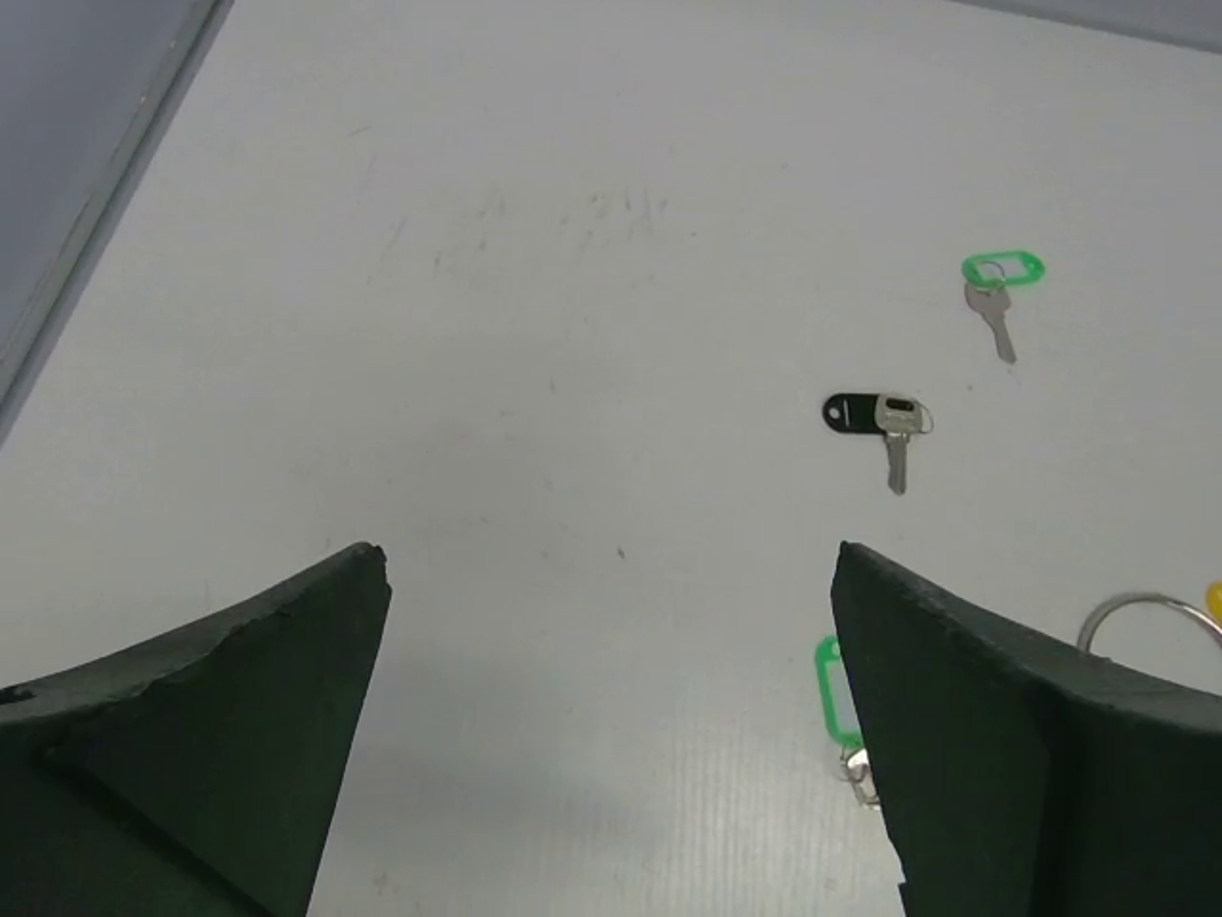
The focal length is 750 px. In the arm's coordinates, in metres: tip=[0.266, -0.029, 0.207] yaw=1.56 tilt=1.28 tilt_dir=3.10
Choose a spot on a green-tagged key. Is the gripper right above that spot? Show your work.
Green-tagged key: at (837, 730)
Where the gripper would land: (568, 678)
Offset right in the image ≈ 0.117 m
Offset up in the image ≈ -0.020 m
Image right, in the arm's axes = (cos(yaw), sin(yaw)) = (cos(1.56), sin(1.56)) = (0.011, 1.000)
Image up, in the arm's axes = (-sin(yaw), cos(yaw)) = (-1.000, 0.011)
Move = offset right * image right + offset up * image up = 0.117 * (0.011, 1.000) + (-0.020) * (-1.000, 0.011) = (0.021, 0.117) m
Goal = tip + move = (0.266, -0.029) + (0.021, 0.117) = (0.287, 0.088) m
Length of the move = sqrt(0.021^2 + 0.117^2) = 0.119 m
Lined up (within 0.02 m)? 0.119 >= 0.02, so no
